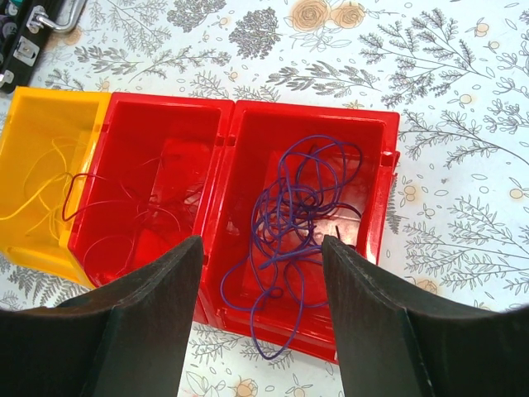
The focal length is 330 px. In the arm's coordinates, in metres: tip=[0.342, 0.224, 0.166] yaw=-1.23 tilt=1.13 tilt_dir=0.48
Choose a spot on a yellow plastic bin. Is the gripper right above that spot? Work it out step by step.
Yellow plastic bin: at (52, 128)
Going straight down, the gripper lands at: (310, 261)
Offset right in the picture ≈ -0.272 m
Offset up in the picture ≈ 0.143 m
Picture right, in the arm's axes = (cos(yaw), sin(yaw)) = (cos(-1.23), sin(-1.23)) = (0.334, -0.942)
Picture up, in the arm's axes = (-sin(yaw), cos(yaw)) = (0.942, 0.334)
Move = offset right × picture right + offset up × picture up = -0.272 × (0.334, -0.942) + 0.143 × (0.942, 0.334) = (0.044, 0.304) m
Target = tip + move = (0.342, 0.224) + (0.044, 0.304) = (0.386, 0.528) m
Length of the move = √(0.044² + 0.304²) = 0.307 m
Lined up (within 0.02 m)? 0.307 ≥ 0.02, so no
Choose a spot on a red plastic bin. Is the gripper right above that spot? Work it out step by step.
Red plastic bin: at (157, 160)
Going straight down, the gripper lands at: (310, 261)
Offset right in the picture ≈ -0.157 m
Offset up in the picture ≈ 0.105 m
Picture right, in the arm's axes = (cos(yaw), sin(yaw)) = (cos(-1.23), sin(-1.23)) = (0.334, -0.942)
Picture up, in the arm's axes = (-sin(yaw), cos(yaw)) = (0.942, 0.334)
Move = offset right × picture right + offset up × picture up = -0.157 × (0.334, -0.942) + 0.105 × (0.942, 0.334) = (0.046, 0.183) m
Target = tip + move = (0.342, 0.224) + (0.046, 0.183) = (0.388, 0.407) m
Length of the move = √(0.046² + 0.183²) = 0.189 m
Lined up (within 0.02 m)? 0.189 ≥ 0.02, so no
